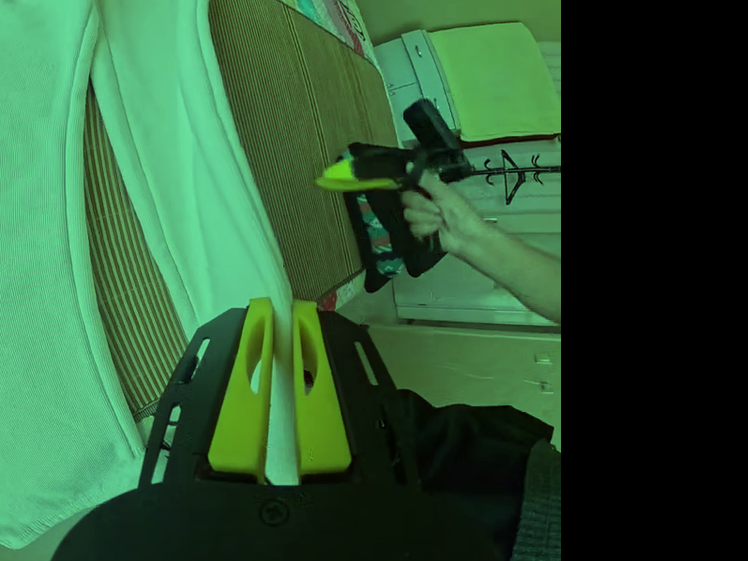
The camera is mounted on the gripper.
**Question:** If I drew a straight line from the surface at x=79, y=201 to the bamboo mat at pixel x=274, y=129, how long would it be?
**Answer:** 0.365 m

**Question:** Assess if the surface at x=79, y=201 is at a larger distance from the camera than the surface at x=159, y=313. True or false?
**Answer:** false

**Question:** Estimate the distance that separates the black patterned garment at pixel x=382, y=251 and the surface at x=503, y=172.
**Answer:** 1.860 m

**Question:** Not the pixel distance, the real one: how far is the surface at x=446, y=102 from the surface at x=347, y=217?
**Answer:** 1.576 m

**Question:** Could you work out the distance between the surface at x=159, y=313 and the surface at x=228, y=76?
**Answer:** 0.403 m

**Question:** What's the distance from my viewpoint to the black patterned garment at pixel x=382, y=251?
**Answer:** 0.648 m

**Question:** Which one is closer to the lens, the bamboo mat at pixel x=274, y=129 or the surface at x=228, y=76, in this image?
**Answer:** the surface at x=228, y=76

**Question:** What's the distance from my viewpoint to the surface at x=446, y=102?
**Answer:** 1.349 m

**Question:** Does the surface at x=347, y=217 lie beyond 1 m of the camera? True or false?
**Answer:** false

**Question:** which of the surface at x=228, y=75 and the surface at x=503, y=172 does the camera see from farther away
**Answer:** the surface at x=503, y=172

